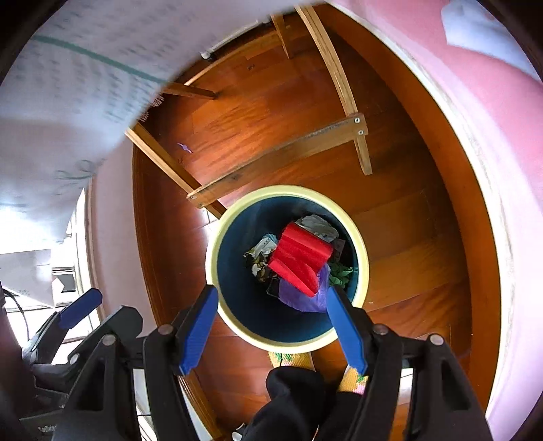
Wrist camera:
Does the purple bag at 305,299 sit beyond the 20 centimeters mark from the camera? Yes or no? yes
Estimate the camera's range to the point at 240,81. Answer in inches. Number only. 23.8
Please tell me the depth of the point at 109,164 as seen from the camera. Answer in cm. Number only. 57.6
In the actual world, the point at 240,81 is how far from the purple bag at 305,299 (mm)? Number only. 741
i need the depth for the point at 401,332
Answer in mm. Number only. 404
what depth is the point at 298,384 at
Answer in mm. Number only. 377
